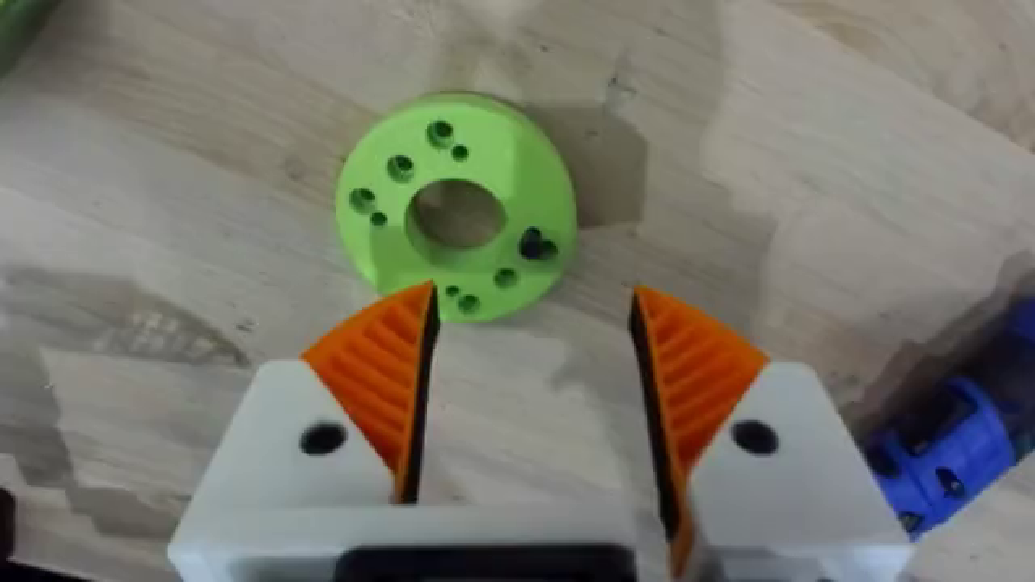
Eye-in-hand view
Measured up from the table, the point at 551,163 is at 0.018 metres.
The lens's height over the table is 0.217 metres.
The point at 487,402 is 0.000 metres above the table.
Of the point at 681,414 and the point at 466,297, the point at 681,414 is higher.
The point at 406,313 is 0.113 metres above the table.
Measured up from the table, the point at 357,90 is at 0.000 metres.
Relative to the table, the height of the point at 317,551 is 0.171 metres.
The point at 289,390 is 0.140 metres above the table.
